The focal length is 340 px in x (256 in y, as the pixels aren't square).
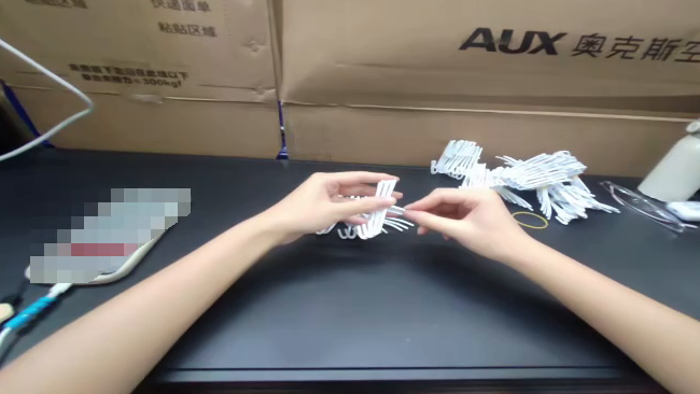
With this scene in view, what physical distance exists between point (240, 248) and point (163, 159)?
1.310ft

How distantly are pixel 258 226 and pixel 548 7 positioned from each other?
462 mm

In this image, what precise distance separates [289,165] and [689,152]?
2.017 ft

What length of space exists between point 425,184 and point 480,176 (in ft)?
0.348

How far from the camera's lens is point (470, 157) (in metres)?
0.503

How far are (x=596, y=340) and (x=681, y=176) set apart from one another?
409mm

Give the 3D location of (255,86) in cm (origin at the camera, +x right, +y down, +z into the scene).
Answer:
(-13.0, -20.5, 47.7)

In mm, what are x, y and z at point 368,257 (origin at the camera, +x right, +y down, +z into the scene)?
(22, 88, 376)

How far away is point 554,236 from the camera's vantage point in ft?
1.352

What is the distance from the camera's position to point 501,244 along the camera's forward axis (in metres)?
0.280

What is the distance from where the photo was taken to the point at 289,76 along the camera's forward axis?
0.460 metres

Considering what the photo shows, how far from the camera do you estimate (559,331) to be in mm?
283

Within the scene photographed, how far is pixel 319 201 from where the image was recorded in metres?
0.311

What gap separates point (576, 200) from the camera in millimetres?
418

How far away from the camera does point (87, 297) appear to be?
328mm

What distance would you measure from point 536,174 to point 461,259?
0.618 feet

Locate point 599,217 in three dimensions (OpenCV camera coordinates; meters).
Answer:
(0.348, 0.038, 0.441)

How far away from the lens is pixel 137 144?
0.588m
